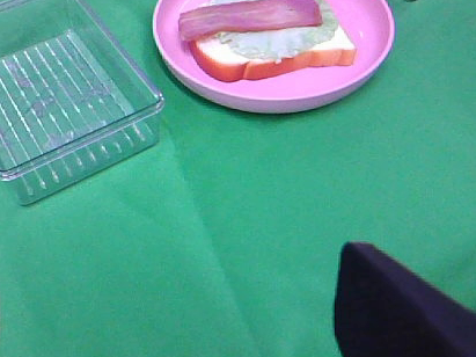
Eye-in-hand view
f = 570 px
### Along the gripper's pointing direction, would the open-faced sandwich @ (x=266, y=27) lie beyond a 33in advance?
no

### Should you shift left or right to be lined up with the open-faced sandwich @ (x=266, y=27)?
right

